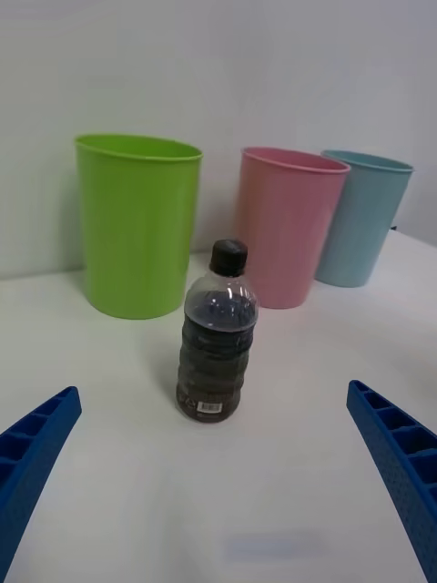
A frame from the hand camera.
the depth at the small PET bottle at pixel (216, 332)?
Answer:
30.7 centimeters.
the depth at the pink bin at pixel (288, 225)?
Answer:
50.6 centimeters.
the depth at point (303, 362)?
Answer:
46.4 centimeters.
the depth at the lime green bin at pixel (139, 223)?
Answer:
43.5 centimeters.
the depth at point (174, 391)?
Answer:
39.5 centimeters.
